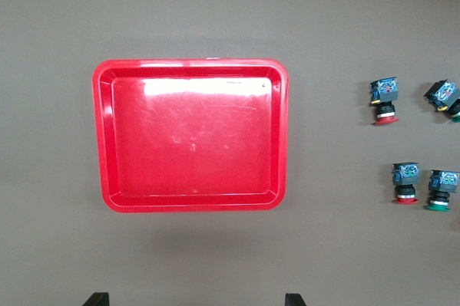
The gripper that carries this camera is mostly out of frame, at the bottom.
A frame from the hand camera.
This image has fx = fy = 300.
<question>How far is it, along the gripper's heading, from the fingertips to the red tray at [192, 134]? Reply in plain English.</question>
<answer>Along the tool axis, the red tray at [192, 134] sits beyond the tool tip by 39.1 centimetres.</answer>
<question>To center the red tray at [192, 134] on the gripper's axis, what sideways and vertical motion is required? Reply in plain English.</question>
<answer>Aligning the claw with the red tray at [192, 134] in the gripper's frame takes 3.5 centimetres left and 12.5 centimetres up.</answer>
